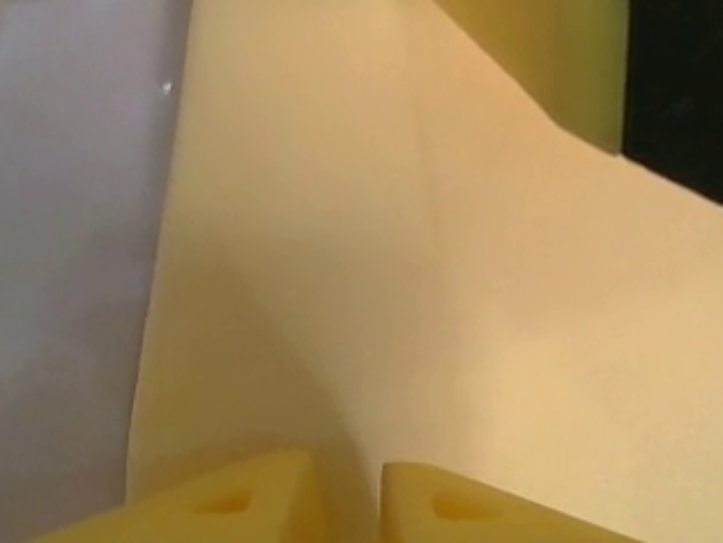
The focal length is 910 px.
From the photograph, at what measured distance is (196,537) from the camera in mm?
76

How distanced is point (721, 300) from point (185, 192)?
0.220ft

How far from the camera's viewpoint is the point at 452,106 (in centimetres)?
9.4

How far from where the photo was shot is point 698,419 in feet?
0.375

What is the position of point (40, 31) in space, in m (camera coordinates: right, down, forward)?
(-0.028, -0.021, 0.078)

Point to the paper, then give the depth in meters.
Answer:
(374,212), 0.093 meters

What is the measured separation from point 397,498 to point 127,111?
4.3 cm

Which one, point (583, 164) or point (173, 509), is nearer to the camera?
point (173, 509)

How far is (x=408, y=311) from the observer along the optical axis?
9.6cm

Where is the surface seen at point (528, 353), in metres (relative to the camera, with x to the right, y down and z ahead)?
(0.019, 0.009, 0.103)

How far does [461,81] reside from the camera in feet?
0.307

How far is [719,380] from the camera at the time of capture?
11.5 centimetres

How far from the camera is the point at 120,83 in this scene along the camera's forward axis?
0.266ft

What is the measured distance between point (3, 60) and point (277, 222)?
29 mm

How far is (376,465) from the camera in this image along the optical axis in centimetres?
9.8

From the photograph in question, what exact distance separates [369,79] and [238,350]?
0.098 ft
